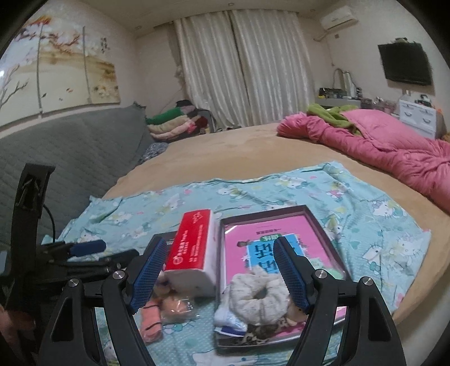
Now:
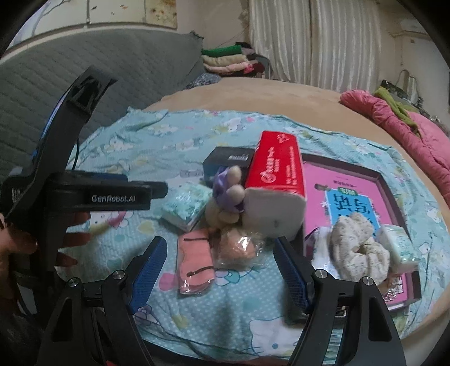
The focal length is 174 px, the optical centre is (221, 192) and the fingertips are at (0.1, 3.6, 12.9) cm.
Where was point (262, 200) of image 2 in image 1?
[178, 276]
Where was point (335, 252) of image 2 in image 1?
[230, 302]
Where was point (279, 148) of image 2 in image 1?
[192, 229]
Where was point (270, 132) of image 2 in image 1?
[189, 213]
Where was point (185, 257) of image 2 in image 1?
[144, 319]
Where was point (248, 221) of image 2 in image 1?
[178, 289]
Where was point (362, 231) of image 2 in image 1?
[255, 282]
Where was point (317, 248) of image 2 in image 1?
[223, 301]
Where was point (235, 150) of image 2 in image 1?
[166, 235]
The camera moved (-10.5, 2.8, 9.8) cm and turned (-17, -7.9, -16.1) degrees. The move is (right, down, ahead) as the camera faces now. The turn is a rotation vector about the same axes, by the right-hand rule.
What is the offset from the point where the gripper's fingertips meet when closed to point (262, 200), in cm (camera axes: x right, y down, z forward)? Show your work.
Match in image 1: (178, 276)
Lens distortion: too large to triangulate
Depth: about 19.0 cm
Right of the camera = (x - centre x) * depth / focal length = (262 - 221) * 19.0 / 174 = 4.5 cm
Down from the camera = (y - centre y) * depth / focal length = (200 - 192) * 19.0 / 174 = 0.9 cm
From the fingertips = (right, down, depth) - fingertips = (4.5, 0.9, 19.0) - (0.1, 3.6, 12.9) = (4.4, -2.7, 6.1) cm
Is that point where the fingertips would close? no
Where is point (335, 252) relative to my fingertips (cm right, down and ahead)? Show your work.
Match in image 1: (230, 302)
Lens distortion: too large to triangulate
Depth: about 14.0 cm
Right of the camera: about 11.4 cm
Down from the camera: about 5.9 cm
From the fingertips = (right, down, depth) - fingertips = (11.4, 5.9, 14.0) - (0.1, 3.6, 12.9) = (11.3, 2.3, 1.1) cm
Is that point where the fingertips would close? no
